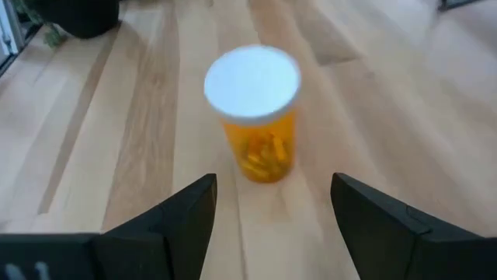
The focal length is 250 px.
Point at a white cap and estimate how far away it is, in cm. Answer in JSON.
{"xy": [252, 77], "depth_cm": 12.1}
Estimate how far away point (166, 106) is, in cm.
22.4
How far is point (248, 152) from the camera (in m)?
0.137
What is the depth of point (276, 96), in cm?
11.4
